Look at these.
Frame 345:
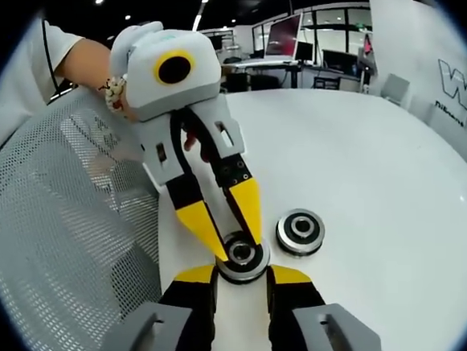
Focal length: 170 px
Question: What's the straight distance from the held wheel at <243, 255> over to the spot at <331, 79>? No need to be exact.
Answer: ~230 cm

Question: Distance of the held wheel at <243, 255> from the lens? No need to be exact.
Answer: ~12 cm

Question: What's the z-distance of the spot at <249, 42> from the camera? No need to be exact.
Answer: ~395 cm

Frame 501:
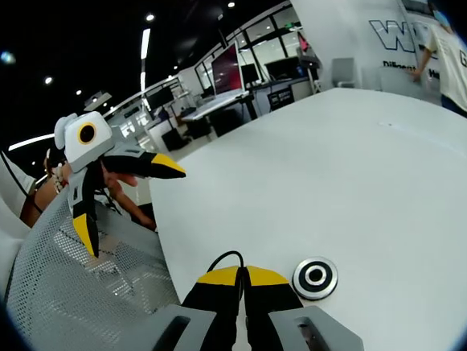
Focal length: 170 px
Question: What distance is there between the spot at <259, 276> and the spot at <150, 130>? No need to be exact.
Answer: ~396 cm

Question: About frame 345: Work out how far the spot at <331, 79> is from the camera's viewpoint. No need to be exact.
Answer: ~162 cm

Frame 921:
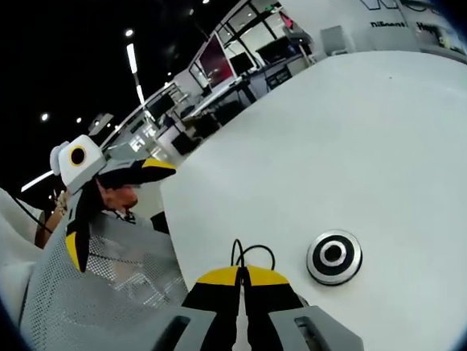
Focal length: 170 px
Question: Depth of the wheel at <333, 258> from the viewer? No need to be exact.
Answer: ~9 cm

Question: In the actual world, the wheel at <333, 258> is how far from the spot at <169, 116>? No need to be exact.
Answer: ~411 cm

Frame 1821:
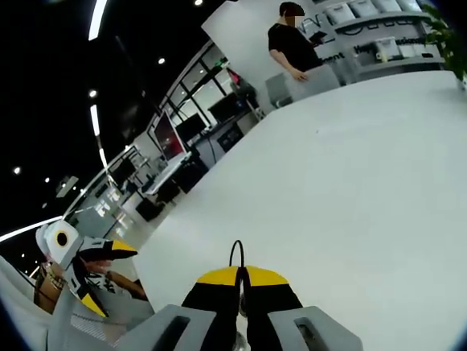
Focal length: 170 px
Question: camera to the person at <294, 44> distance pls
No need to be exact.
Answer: ~111 cm

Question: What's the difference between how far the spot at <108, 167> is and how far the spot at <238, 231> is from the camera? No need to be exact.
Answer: ~398 cm

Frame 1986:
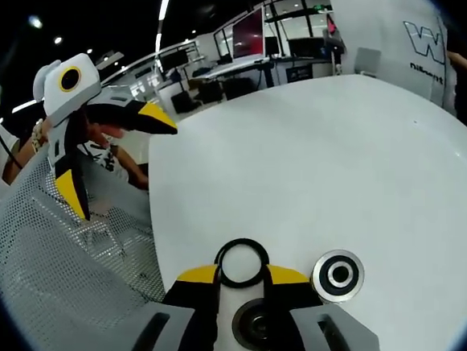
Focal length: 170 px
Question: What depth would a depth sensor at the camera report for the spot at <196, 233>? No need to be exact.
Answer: ~17 cm

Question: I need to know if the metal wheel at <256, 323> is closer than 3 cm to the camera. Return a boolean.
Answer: False

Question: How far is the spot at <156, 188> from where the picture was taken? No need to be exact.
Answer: ~25 cm

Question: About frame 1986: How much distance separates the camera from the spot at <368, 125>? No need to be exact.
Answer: ~25 cm

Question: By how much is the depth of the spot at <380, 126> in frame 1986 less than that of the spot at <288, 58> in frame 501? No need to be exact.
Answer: 217 cm

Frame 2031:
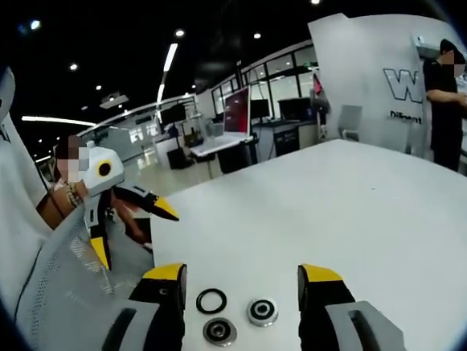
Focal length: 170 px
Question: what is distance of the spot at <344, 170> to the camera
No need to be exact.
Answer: ~54 cm

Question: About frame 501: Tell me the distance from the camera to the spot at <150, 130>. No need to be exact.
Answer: ~340 cm

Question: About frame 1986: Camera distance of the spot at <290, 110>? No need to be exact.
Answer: ~36 cm

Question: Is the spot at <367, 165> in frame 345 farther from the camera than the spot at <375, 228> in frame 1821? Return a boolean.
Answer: True

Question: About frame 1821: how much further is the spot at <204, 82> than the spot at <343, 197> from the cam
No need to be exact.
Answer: ~321 cm

